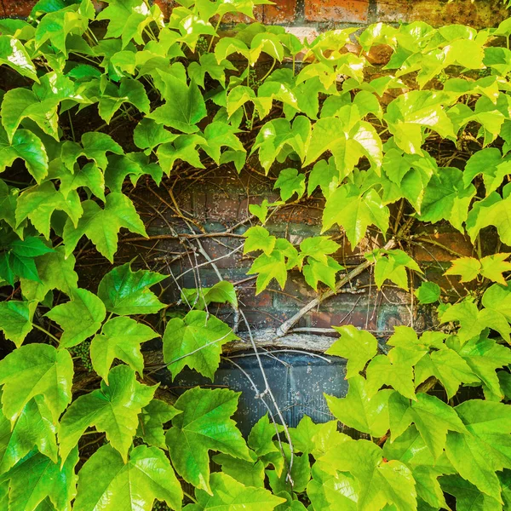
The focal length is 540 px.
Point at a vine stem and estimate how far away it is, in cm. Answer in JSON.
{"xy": [272, 399], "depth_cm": 95.1}
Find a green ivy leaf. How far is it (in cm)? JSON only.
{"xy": [203, 433], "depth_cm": 84.0}
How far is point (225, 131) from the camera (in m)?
0.855
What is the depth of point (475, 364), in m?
0.880
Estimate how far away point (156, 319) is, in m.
0.946
